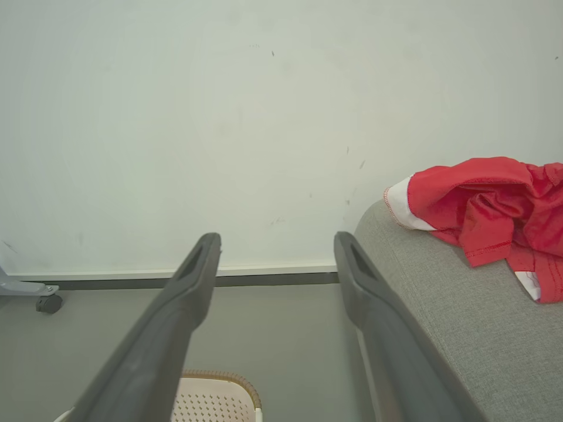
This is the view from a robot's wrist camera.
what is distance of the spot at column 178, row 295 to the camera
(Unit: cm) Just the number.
8.3
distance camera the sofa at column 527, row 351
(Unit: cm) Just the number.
21.5
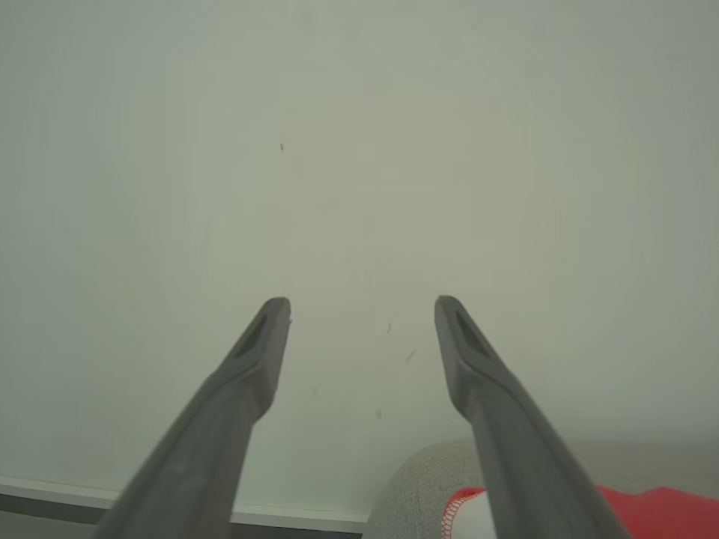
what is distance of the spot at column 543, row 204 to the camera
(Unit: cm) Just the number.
42.6
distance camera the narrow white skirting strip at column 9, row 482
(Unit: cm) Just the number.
51.5
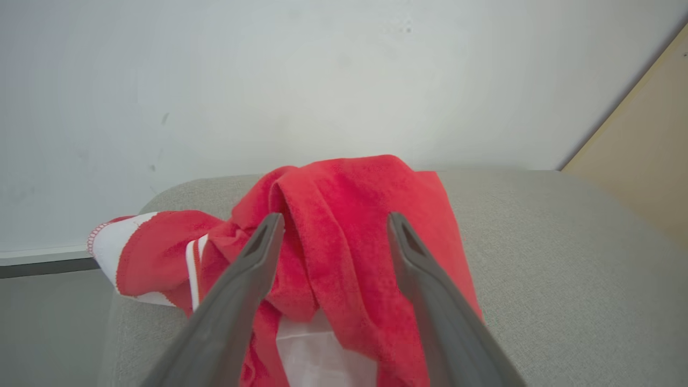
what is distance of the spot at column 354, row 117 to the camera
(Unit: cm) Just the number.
46.8
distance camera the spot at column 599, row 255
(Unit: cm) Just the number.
33.2
